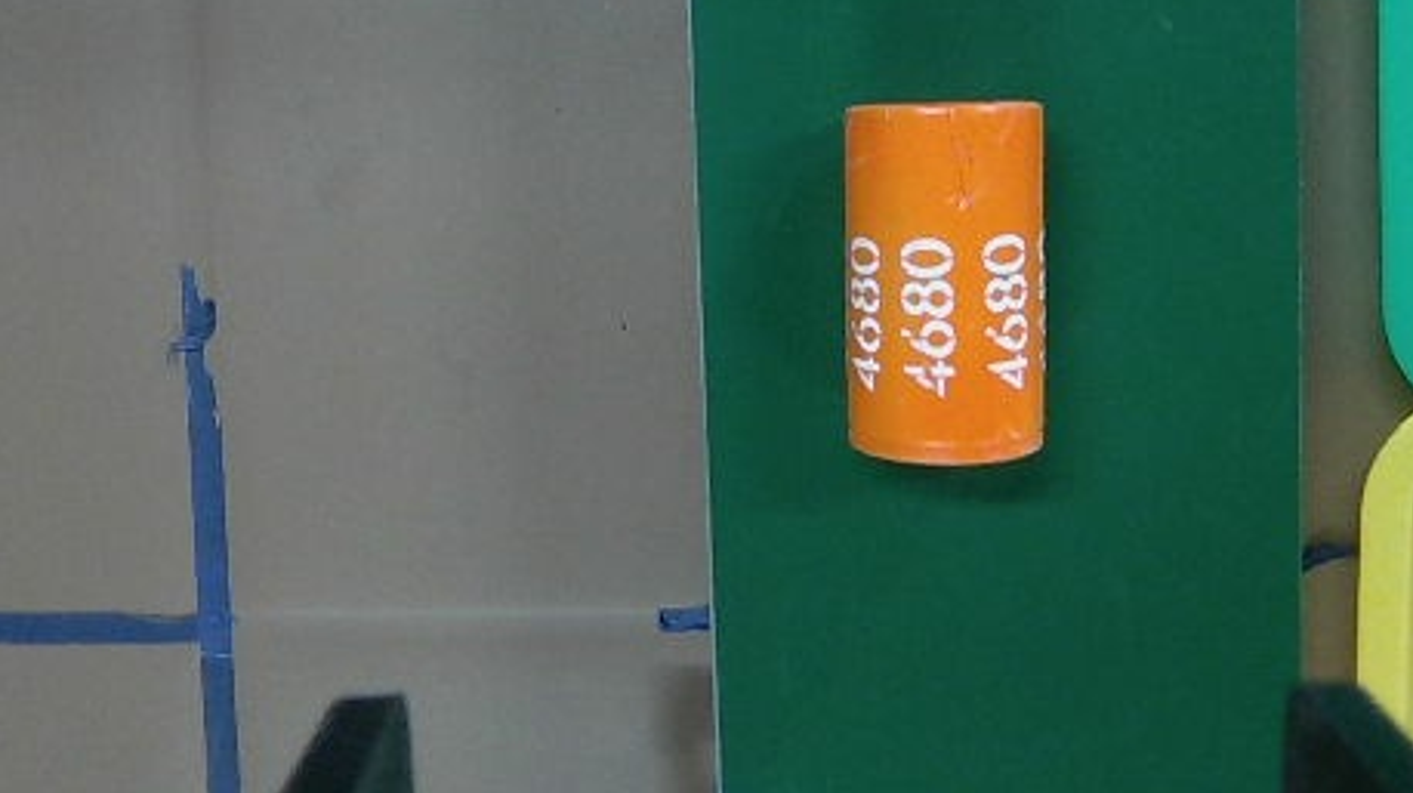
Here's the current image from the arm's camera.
<question>How wide should I open the fingers to get around the cylinder @ (945, 177)? Tell me briefly.</question>
<answer>Something like 4.7 centimetres.</answer>
<question>How long is the cylinder @ (945, 177) in actual size? Tell me briefly.</question>
<answer>Estimated 8.4 centimetres.</answer>
<question>Checking: how far is the cylinder @ (945, 177) from my camera right now? Tell me briefly.</question>
<answer>Looks like 32.5 centimetres.</answer>
